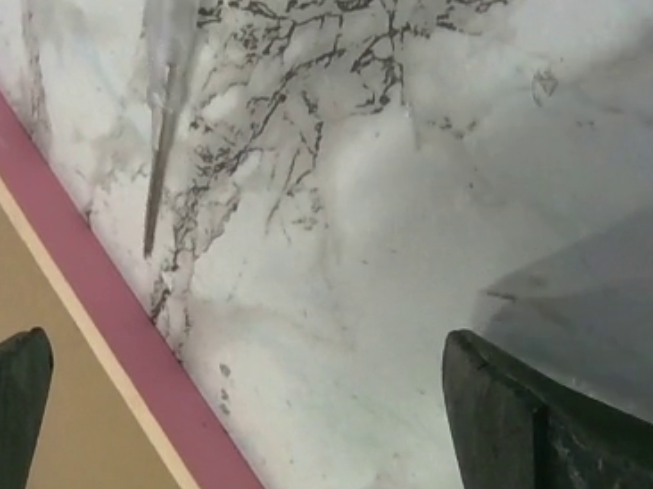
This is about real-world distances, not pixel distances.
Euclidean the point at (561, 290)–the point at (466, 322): 1.0 inches
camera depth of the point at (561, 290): 5.4 inches
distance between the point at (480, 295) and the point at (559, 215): 1.1 inches
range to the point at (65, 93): 9.8 inches
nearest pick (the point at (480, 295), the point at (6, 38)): the point at (480, 295)
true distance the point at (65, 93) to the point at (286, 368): 5.1 inches
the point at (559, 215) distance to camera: 5.2 inches
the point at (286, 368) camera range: 8.3 inches
